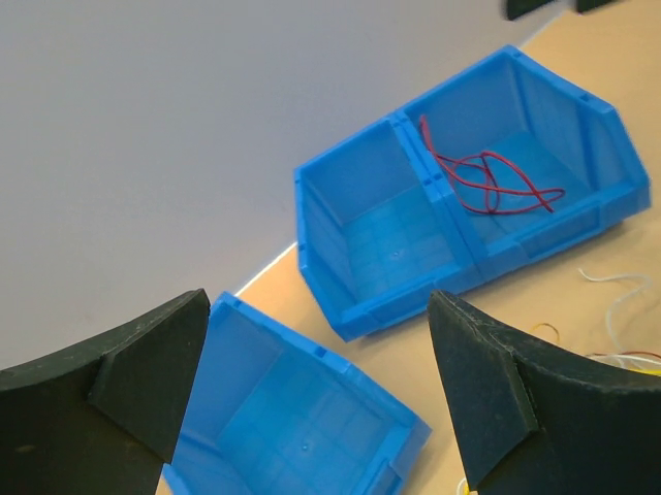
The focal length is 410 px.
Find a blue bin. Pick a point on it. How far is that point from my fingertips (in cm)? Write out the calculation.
Where the fingertips would meet: at (317, 297), depth ≈ 14.9 cm
Blue bin: at (388, 234), depth ≈ 52.7 cm
Ahead = object depth − fingertip depth = 52.7 − 14.9 = 37.8 cm
Right of the fingertips ≈ 7.8 cm
Down from the fingertips ≈ -4.1 cm
Straight-line distance = √(ahead² + right² + down²) = √(37.8² + 7.8² + (-4.1)²) = 38.8 cm
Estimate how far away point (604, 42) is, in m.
0.560
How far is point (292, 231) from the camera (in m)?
0.636
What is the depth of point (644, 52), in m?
0.506
